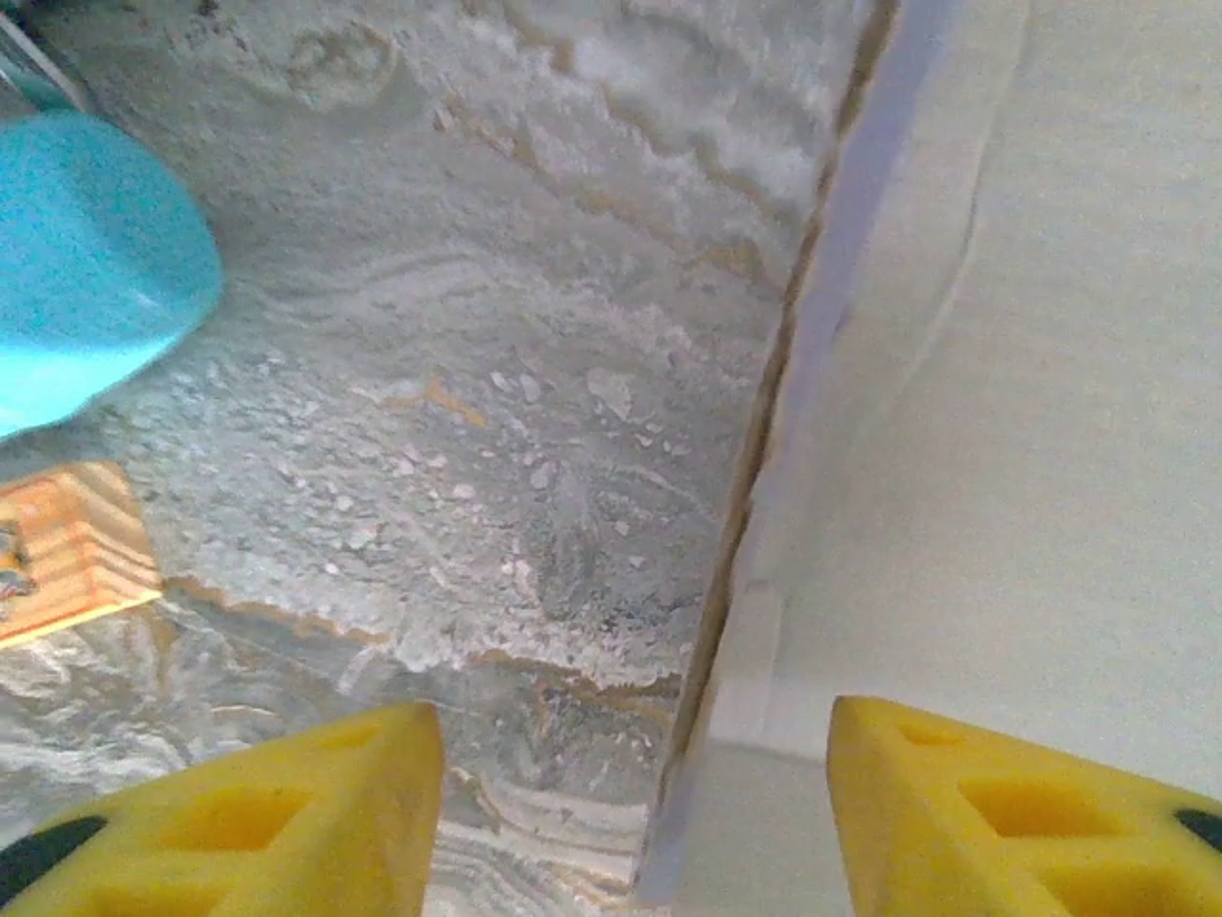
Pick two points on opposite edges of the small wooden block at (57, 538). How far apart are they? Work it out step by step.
Actual size ≈ 2.9 cm
Edges: (37, 475), (83, 619)
Size in pixels = √((83 − 37)² + (619 − 475)²) = 151 px
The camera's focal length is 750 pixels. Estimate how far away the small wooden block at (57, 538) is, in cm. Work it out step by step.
Depth = focal length × actual size / size in pixels = 750 × 2.9 / 151 = 14.4 cm
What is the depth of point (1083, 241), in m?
0.134
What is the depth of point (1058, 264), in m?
0.135
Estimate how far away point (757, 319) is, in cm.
14.0
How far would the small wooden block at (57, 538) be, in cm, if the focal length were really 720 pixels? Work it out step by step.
Depth = focal length × actual size / size in pixels = 720 × 2.9 / 151 = 13.8 cm
